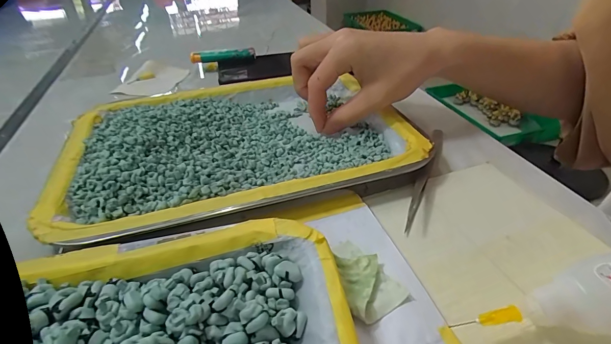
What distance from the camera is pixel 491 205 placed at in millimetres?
228

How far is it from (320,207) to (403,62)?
12.9cm

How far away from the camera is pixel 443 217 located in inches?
8.51

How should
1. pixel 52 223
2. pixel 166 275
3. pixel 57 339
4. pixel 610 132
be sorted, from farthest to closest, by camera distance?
pixel 610 132 > pixel 52 223 > pixel 166 275 > pixel 57 339

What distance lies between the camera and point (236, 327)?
0.14m

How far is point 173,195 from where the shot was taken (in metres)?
0.22

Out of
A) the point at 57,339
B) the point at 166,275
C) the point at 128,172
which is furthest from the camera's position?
the point at 128,172

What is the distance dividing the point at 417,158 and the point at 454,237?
5.8 cm

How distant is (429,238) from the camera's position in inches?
7.99

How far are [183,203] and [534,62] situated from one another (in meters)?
0.31

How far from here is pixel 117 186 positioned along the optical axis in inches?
8.52

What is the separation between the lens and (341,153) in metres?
0.27

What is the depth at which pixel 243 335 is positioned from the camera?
0.469 feet

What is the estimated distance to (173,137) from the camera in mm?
263

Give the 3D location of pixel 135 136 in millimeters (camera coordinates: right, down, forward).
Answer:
(-121, -25, 249)

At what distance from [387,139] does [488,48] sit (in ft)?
0.36

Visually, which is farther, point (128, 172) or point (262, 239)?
point (128, 172)

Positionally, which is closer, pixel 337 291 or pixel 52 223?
pixel 337 291

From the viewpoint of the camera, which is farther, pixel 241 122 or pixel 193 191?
pixel 241 122

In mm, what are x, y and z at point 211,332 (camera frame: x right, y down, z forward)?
(-40, 67, 147)

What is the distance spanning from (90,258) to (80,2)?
1.49m

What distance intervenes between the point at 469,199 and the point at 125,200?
0.721 ft

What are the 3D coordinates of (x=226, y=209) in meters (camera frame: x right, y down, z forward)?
(-0.046, 0.021, 0.203)
